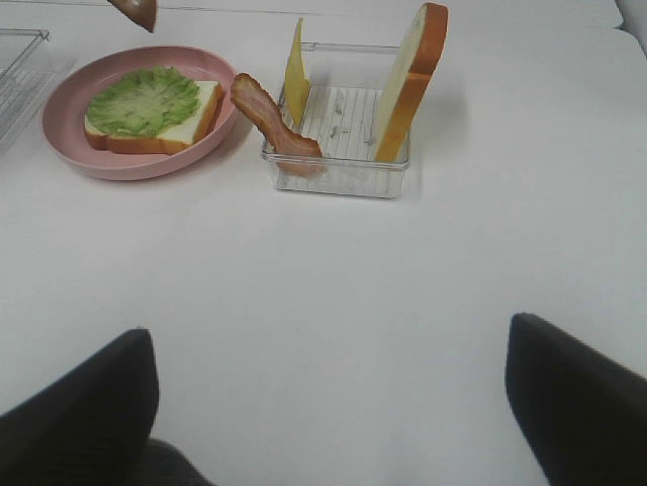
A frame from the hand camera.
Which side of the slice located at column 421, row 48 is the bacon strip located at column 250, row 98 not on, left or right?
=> Right
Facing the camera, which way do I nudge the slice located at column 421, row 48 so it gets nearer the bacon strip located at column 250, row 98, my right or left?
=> Right
